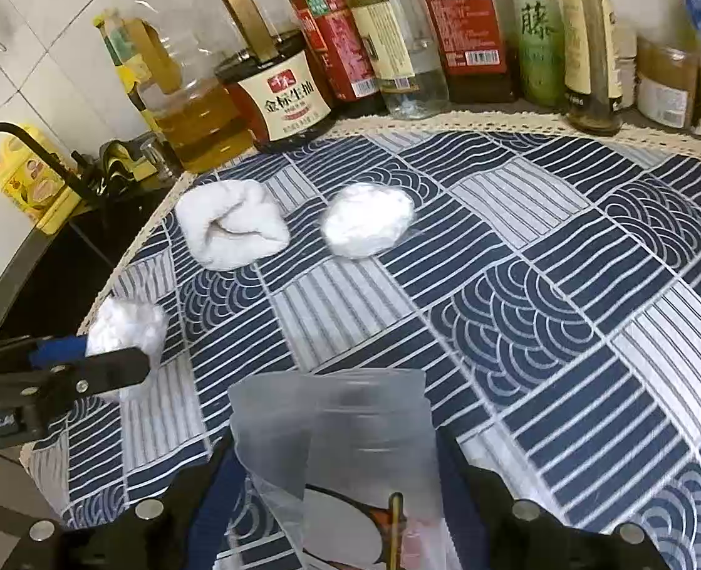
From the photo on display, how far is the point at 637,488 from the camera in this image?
0.116 meters

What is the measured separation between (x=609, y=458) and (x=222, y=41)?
18.92 inches

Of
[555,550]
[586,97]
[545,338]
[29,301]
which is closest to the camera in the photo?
[555,550]

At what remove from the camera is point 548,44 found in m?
0.257

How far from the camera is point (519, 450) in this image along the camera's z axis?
149 mm

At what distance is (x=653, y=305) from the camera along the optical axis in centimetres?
16.4

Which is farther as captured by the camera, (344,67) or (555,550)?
(344,67)

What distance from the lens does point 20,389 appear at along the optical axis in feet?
0.322

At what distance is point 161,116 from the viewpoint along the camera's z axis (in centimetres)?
38.2

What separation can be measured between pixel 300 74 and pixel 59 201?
0.608 m

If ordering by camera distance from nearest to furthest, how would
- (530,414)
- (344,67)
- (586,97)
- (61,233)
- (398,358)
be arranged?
(530,414) < (398,358) < (586,97) < (344,67) < (61,233)

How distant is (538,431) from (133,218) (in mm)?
621

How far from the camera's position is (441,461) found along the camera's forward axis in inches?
3.86

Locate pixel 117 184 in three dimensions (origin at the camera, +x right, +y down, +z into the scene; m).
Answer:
(-0.380, -0.181, 0.542)

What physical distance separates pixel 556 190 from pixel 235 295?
0.796 ft

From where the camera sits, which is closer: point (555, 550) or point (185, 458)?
point (555, 550)

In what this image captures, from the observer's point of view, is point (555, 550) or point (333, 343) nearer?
point (555, 550)

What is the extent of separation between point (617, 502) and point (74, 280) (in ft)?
2.883

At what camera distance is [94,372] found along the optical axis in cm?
14.1

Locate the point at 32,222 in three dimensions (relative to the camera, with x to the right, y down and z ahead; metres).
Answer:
(-0.674, -0.166, 0.614)

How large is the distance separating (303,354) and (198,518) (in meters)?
0.154

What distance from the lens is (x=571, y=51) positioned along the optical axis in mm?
227

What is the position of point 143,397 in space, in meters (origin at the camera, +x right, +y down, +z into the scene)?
(-0.152, 0.078, 0.244)
